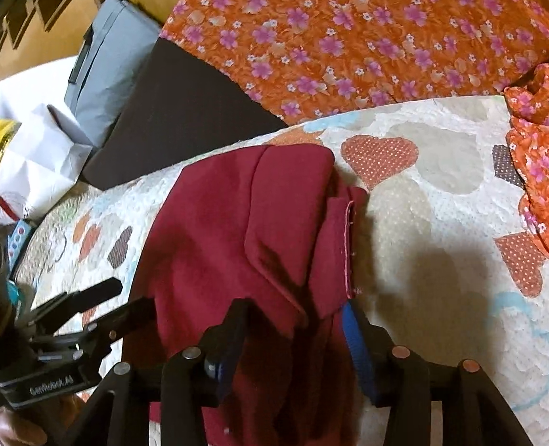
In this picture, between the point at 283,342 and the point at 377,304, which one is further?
the point at 377,304

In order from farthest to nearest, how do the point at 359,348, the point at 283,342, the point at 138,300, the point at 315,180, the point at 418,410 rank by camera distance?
the point at 315,180
the point at 138,300
the point at 283,342
the point at 359,348
the point at 418,410

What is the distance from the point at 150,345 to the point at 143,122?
1.492 feet

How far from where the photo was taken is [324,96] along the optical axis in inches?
13.54

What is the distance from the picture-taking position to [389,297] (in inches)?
6.16

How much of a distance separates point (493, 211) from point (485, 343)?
0.119 m

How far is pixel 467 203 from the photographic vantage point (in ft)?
0.559

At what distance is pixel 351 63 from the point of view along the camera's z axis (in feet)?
0.958

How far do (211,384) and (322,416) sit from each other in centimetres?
8.2

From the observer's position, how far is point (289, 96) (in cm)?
35.6

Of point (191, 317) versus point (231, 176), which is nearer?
point (191, 317)

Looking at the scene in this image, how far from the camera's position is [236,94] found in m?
0.363

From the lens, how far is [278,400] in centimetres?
10.1

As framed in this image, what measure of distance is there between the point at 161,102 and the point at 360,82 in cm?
34.8

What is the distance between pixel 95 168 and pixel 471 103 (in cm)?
87.5

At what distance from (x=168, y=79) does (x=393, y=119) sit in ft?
1.213

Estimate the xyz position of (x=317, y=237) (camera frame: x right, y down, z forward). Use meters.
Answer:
(0.027, 0.009, 0.151)

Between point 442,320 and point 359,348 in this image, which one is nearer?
point 359,348

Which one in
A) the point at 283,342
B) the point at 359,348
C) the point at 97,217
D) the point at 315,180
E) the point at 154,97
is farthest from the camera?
the point at 97,217

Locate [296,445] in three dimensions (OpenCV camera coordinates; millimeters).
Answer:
(9, 117, 89)

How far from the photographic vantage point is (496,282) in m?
0.126

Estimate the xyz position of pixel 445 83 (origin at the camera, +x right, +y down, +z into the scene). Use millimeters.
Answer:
(259, -227, 267)

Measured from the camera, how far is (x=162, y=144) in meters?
0.460
